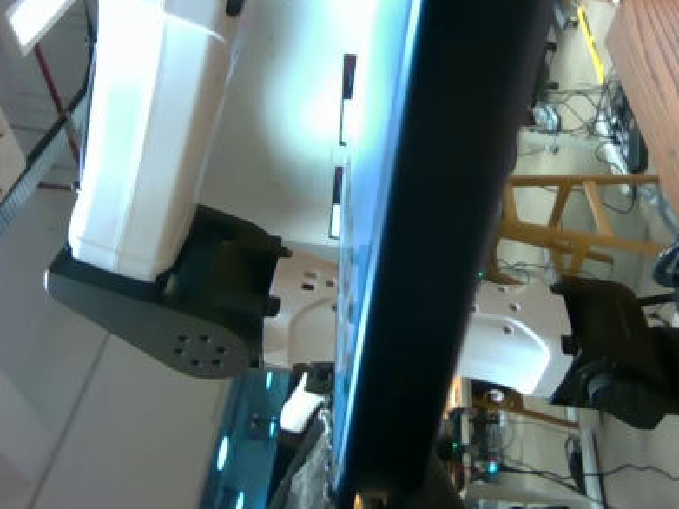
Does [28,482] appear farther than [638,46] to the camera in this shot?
Yes

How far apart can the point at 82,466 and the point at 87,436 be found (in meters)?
0.179

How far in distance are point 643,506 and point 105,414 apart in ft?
10.693

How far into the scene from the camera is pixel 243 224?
0.377m

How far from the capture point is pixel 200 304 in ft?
1.098

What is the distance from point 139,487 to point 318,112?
2.655 meters

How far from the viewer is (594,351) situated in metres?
0.351

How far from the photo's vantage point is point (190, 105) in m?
0.254

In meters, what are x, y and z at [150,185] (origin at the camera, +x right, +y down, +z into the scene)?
(-0.092, -0.034, 0.284)

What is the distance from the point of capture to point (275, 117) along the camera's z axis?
12.171 feet

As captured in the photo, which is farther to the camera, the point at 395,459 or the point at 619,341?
the point at 619,341

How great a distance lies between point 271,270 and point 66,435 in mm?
4001

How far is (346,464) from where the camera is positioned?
0.215 feet

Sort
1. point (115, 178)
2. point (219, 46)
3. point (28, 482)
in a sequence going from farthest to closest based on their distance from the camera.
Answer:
point (28, 482)
point (115, 178)
point (219, 46)

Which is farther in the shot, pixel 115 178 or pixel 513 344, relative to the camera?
pixel 513 344

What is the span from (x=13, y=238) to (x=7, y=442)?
3.819 ft

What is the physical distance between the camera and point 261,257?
1.210 ft

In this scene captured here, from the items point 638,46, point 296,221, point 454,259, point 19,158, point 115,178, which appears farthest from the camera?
point 296,221

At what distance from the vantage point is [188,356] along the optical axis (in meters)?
0.353

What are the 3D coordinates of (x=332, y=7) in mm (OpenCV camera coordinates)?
(-35, -1395, 3148)

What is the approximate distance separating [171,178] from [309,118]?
3.502 m

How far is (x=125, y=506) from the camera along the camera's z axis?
3.680 m

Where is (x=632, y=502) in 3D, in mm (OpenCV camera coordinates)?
(1090, 923, 2025)
